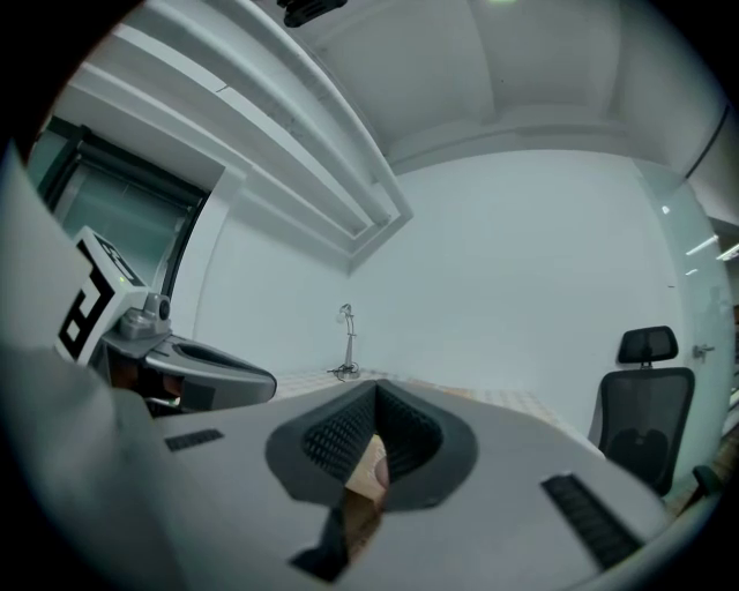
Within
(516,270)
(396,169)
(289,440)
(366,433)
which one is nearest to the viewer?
(289,440)

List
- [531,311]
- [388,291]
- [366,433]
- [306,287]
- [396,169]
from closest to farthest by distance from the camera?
[366,433]
[531,311]
[306,287]
[388,291]
[396,169]

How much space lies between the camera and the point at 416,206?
122.0 centimetres

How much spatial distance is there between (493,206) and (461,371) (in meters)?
1.028

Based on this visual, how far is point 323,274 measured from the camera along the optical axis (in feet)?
3.846

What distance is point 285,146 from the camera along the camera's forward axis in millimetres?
785

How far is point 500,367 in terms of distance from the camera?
72.8 centimetres

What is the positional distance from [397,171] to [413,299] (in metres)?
1.243

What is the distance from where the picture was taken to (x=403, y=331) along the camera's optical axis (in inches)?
41.09

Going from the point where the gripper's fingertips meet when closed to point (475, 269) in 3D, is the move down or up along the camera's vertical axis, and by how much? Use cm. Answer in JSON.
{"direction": "up", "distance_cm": 19.5}

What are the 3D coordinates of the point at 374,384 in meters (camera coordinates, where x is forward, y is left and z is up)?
(0.105, 0.000, -0.059)

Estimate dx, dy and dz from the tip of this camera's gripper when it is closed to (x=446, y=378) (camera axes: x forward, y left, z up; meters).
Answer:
(0.746, -0.393, -0.403)

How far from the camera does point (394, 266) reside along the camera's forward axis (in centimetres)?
119.1

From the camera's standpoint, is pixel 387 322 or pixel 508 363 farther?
pixel 387 322

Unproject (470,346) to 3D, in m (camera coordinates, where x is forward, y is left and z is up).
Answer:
(0.832, -0.504, -0.279)

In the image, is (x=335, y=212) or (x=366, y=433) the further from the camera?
(x=335, y=212)

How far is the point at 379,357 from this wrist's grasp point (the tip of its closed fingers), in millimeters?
1041

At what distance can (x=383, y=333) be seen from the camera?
1.111m

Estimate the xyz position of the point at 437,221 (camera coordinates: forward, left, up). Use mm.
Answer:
(1105, -424, 504)

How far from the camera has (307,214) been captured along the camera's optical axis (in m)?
1.071

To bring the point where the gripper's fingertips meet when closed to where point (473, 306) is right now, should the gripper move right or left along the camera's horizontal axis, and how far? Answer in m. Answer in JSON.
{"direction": "right", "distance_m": 0.545}

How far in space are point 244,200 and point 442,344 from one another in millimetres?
1319

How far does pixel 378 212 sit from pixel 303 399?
1325 mm

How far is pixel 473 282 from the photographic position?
2.950 feet

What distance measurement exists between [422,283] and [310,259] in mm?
735

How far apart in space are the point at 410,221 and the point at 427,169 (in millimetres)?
554

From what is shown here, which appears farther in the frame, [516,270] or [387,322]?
[387,322]
